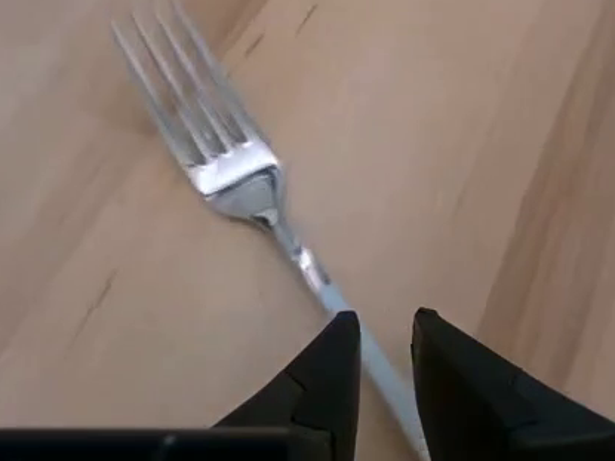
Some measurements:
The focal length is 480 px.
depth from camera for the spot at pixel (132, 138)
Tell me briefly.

Somewhere near 151 millimeters.

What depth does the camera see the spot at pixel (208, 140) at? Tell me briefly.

Around 149 millimeters.

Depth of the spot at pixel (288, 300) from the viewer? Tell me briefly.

132 millimeters from the camera.

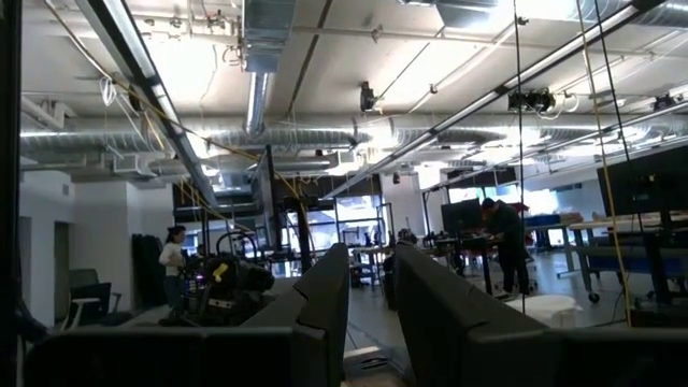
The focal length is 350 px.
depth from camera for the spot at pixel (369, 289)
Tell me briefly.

Somewhere near 5670 millimeters.

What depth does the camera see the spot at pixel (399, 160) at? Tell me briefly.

Around 5103 millimeters.

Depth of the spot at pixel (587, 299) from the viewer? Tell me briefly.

3707 millimeters from the camera.

